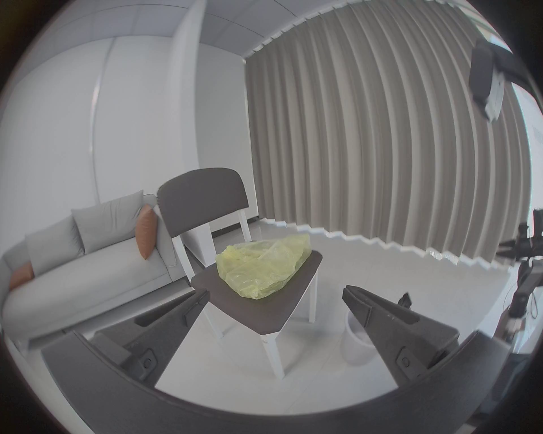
which is nearer, the surface at (x=370, y=249) or the surface at (x=248, y=136)
The surface at (x=370, y=249).
which is nearer, the surface at (x=361, y=193) or the surface at (x=274, y=227)
The surface at (x=361, y=193).
which is nearer, the surface at (x=162, y=276) or the surface at (x=380, y=188)
The surface at (x=162, y=276).
How far into the scene is the surface at (x=405, y=209), counting from the camera, in m?
1.03 m.
how far is the surface at (x=274, y=227) from the surface at (x=162, y=276) in real life
Answer in m.
1.69 m.
How far off is the surface at (x=248, y=136) from the surface at (x=370, y=249), in m?
2.27 m.
